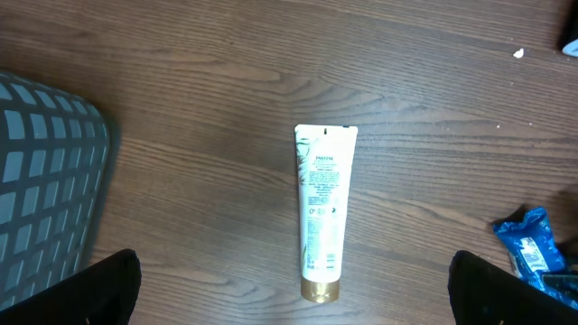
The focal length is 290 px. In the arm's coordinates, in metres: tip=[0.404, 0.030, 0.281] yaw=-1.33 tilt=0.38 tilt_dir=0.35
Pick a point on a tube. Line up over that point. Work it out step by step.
Tube: at (326, 143)
Spot straight below the gripper: (299, 174)
Offset right in the picture ≈ 0.032 m
Offset up in the picture ≈ 0.039 m
Picture right, in the arm's axes = (cos(yaw), sin(yaw)) = (cos(-1.33), sin(-1.33)) = (0.238, -0.971)
Picture up, in the arm's axes = (-sin(yaw), cos(yaw)) = (0.971, 0.238)
Move = offset right × picture right + offset up × picture up = 0.032 × (0.238, -0.971) + 0.039 × (0.971, 0.238) = (0.045, -0.022) m
New position = tip + move = (0.404, 0.030) + (0.045, -0.022) = (0.449, 0.008) m
Distance to move = √(0.045² + (-0.022)²) = 0.050 m
Lined up before moving (within 0.02 m)? 0.050 ≥ 0.02, so no
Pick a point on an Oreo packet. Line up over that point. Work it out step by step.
Oreo packet: at (526, 236)
Spot straight below the gripper: (299, 174)
Offset right in the picture ≈ 0.266 m
Offset up in the picture ≈ -0.067 m
Picture right, in the arm's axes = (cos(yaw), sin(yaw)) = (cos(-1.33), sin(-1.33)) = (0.238, -0.971)
Picture up, in the arm's axes = (-sin(yaw), cos(yaw)) = (0.971, 0.238)
Move = offset right × picture right + offset up × picture up = 0.266 × (0.238, -0.971) + (-0.067) × (0.971, 0.238) = (-0.002, -0.274) m
New position = tip + move = (0.404, 0.030) + (-0.002, -0.274) = (0.402, -0.244) m
Distance to move = √((-0.002)² + (-0.274)²) = 0.274 m
Lined up before moving (within 0.02 m)? 0.274 ≥ 0.02, so no
